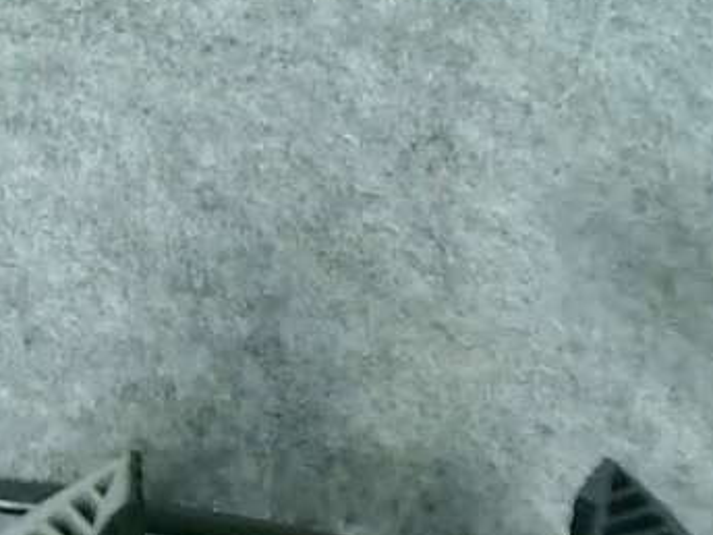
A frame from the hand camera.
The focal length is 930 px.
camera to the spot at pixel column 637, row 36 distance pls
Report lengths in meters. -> roughly 0.270m
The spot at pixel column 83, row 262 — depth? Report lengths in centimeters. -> roughly 17.1cm
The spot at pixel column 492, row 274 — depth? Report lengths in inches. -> roughly 8.4in
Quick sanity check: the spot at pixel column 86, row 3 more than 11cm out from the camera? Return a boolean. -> true
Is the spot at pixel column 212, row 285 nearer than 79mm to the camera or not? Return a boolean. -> false
